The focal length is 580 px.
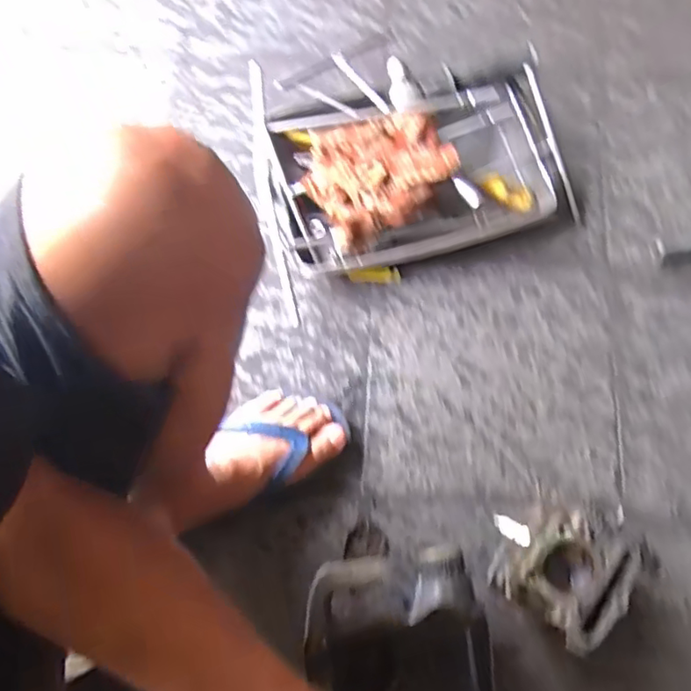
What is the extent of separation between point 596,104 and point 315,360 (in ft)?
1.74

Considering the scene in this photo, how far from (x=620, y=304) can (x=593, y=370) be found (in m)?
0.10

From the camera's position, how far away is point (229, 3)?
2.855 feet

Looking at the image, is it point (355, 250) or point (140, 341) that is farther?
point (355, 250)

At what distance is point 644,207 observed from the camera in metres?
0.76

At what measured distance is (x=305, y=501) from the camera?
0.66 metres

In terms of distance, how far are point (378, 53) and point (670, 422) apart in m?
0.60

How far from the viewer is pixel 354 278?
731 mm

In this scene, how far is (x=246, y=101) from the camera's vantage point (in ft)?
2.71

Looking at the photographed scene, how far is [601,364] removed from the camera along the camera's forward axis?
2.293 feet

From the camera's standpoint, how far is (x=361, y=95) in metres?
0.78

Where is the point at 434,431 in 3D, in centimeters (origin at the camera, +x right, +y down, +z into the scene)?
(10.3, 10.0, 67.4)

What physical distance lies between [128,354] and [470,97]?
0.59 metres

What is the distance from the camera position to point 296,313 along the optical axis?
0.73m

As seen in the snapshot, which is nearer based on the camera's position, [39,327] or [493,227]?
[39,327]

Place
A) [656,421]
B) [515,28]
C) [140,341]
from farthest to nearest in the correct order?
[515,28]
[656,421]
[140,341]

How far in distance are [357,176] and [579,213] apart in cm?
29.0

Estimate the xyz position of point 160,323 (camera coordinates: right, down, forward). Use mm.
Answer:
(-98, -12, 311)

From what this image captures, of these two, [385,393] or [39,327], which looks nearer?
[39,327]

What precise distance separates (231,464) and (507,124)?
52.1 cm

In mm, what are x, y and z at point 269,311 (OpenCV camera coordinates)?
(-95, -43, 732)

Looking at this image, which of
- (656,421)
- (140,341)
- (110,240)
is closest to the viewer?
(110,240)

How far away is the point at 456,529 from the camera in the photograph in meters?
0.65
